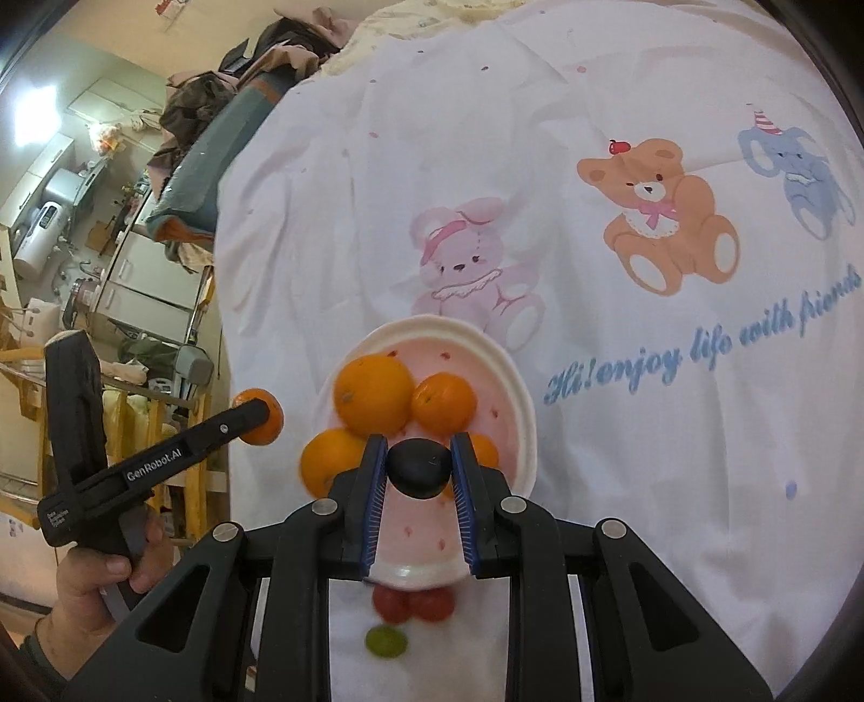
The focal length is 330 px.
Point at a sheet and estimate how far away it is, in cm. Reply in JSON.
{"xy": [594, 135], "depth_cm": 20.4}
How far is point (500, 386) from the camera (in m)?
0.21
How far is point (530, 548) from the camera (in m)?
0.06
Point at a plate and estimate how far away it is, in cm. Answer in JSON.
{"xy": [519, 389], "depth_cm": 19.0}
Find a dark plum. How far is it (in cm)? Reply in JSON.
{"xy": [420, 467], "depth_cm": 11.0}
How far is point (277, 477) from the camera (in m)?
0.30
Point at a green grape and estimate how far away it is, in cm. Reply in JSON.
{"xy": [385, 641], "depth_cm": 18.5}
